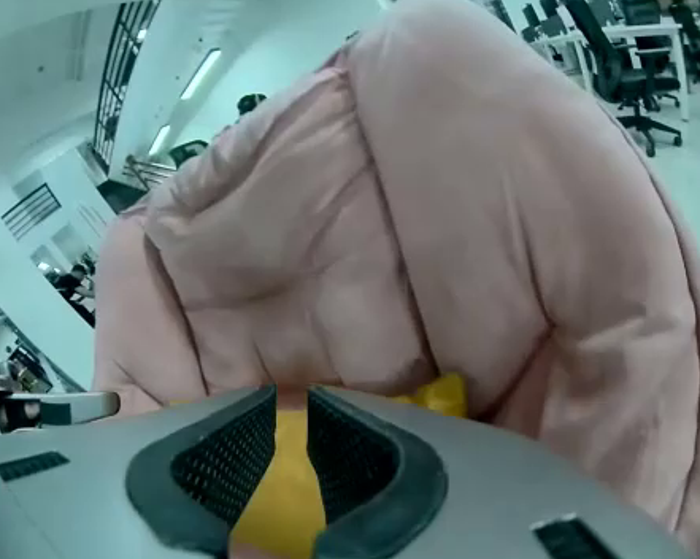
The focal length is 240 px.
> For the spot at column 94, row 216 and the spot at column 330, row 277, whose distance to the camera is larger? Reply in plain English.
The spot at column 94, row 216 is more distant.
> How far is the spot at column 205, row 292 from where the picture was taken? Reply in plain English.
0.289 meters or so.
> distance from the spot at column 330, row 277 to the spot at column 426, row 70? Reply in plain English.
It's about 0.199 meters.
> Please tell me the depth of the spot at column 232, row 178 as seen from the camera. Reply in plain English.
Close to 0.228 meters.
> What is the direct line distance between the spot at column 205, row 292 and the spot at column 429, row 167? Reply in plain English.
Just about 0.303 meters.
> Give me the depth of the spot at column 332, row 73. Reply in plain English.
That's 0.201 meters.
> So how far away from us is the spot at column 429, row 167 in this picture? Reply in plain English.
Its depth is about 0.161 meters.
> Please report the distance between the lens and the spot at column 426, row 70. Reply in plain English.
About 0.135 meters.
